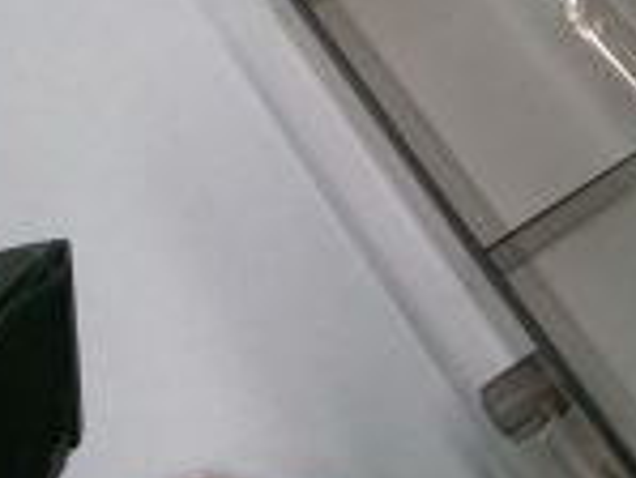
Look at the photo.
Query: What's the camera depth reading for pixel [189, 100]? In mm, please. Roughly is fine.
Result: That's 195 mm.
Query: Find the depth of pixel [493, 194]. In mm, please. Roughly is fine.
Result: Approximately 179 mm.
Query: need distance pixel [151, 66] to pixel [57, 343]
In mm, please. Roughly is fine.
Result: That's roughly 123 mm.
